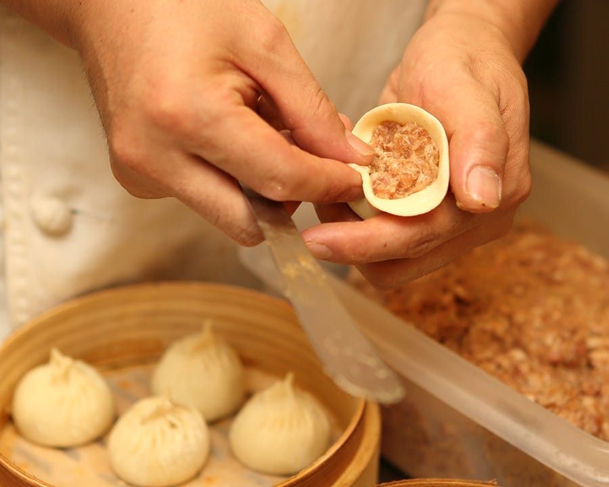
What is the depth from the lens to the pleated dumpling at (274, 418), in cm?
52.4
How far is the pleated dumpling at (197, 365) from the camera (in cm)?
55.4
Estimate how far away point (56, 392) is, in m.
0.531
